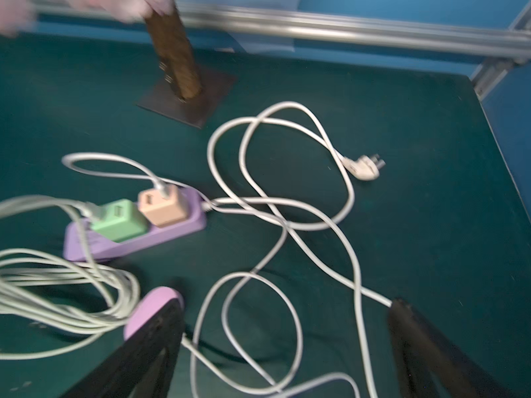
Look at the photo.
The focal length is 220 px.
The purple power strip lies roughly 29.6 cm from the fingertips.
